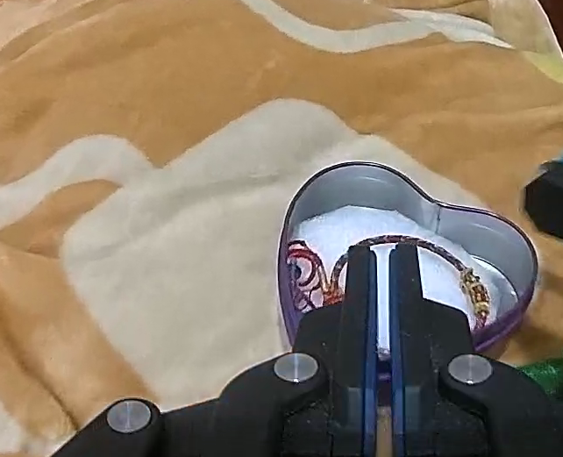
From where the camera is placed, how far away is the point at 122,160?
0.822 feet

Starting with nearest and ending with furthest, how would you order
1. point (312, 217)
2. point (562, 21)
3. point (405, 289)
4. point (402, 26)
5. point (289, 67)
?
point (405, 289) < point (312, 217) < point (289, 67) < point (402, 26) < point (562, 21)

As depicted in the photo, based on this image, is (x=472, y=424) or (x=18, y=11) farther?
(x=18, y=11)

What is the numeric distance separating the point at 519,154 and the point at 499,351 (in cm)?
12.0

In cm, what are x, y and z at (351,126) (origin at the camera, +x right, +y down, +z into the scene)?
(3.6, -5.3, 27.7)

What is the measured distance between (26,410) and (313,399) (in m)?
0.147

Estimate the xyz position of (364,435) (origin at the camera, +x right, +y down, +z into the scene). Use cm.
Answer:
(1.1, 3.1, 7.5)

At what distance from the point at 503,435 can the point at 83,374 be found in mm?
171

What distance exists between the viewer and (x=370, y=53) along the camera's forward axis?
0.993ft

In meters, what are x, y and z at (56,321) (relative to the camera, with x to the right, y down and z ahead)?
(-0.093, 0.041, 0.207)

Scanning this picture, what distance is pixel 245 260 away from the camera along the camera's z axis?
234 millimetres

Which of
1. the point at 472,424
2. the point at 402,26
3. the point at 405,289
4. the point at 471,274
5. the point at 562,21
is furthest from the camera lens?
the point at 562,21

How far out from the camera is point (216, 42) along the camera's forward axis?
0.929 feet

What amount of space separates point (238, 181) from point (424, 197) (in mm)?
89

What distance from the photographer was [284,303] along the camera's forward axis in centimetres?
18.8

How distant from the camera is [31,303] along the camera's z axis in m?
0.209

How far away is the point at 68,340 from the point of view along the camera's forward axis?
203 mm

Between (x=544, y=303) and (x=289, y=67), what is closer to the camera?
(x=544, y=303)

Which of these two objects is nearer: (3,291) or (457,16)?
(3,291)

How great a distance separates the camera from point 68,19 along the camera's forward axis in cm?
28.2

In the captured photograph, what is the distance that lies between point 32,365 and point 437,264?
6.57 inches

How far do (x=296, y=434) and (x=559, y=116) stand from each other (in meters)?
0.269

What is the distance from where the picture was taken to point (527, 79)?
300mm
